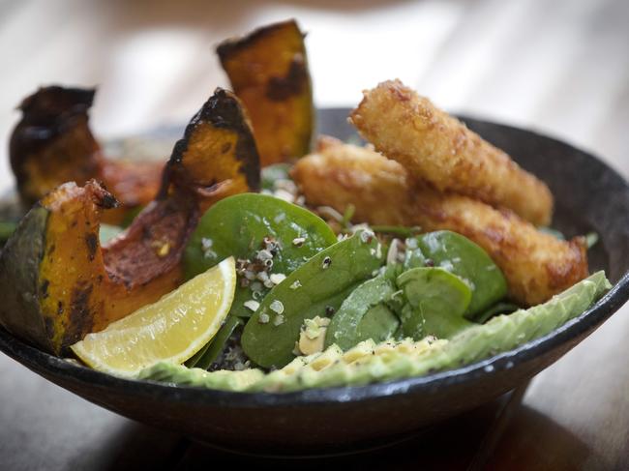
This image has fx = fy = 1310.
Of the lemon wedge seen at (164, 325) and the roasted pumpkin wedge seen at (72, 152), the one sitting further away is the roasted pumpkin wedge.
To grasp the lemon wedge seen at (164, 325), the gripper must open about 2.0 cm.
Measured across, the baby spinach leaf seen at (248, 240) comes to 3.4 cm.
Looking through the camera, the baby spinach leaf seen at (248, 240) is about 43.8 cm away.
